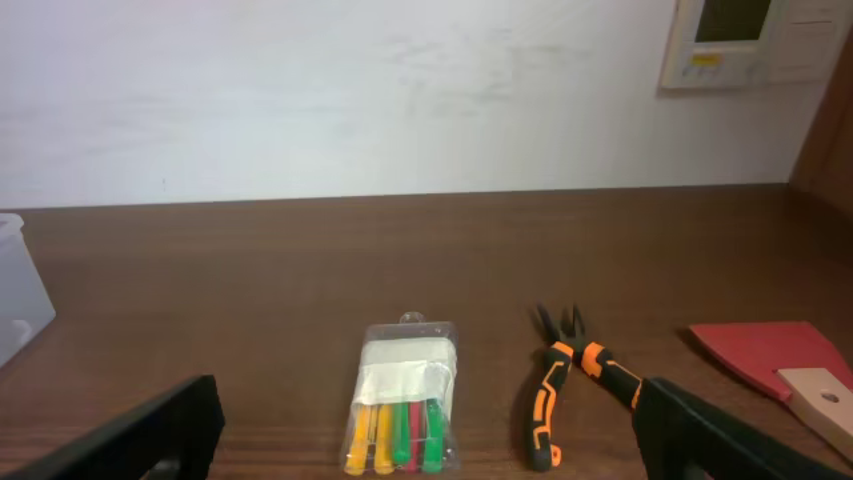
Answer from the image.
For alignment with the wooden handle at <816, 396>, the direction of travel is right.
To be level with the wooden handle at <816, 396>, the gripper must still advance 14 centimeters.
